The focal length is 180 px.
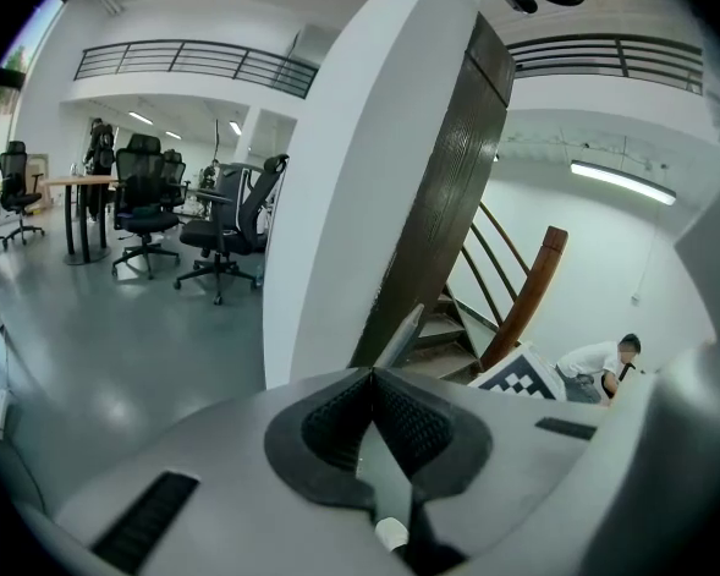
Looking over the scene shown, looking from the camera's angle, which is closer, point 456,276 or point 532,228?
point 532,228

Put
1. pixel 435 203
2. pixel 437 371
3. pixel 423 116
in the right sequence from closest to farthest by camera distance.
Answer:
1. pixel 423 116
2. pixel 435 203
3. pixel 437 371

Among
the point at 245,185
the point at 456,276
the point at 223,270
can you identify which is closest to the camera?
the point at 223,270

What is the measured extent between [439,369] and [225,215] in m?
2.58

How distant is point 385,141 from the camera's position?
0.534 feet

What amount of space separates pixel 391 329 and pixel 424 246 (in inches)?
5.76

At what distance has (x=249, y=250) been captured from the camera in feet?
4.50

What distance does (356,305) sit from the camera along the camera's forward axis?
0.824 feet

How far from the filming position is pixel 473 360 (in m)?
1.27

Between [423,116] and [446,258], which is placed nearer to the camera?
[423,116]

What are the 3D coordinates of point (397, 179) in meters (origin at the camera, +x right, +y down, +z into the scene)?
(0.042, -0.125, 0.189)

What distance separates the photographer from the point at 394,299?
0.27 metres

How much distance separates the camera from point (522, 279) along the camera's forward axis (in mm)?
2024

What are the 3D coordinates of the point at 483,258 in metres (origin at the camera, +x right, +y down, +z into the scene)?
(1.921, -0.446, 2.507)

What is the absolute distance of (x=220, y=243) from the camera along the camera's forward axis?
1.09 meters

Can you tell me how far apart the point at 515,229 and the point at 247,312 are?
11.072 ft

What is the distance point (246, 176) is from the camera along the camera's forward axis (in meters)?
1.82

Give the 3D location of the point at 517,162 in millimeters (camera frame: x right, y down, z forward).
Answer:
(2420, -1939, 1918)

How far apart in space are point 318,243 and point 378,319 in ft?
0.49

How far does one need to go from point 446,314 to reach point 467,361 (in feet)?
1.45

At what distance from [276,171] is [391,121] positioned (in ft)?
5.00

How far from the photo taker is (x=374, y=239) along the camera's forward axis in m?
0.21

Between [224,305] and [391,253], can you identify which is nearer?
[391,253]
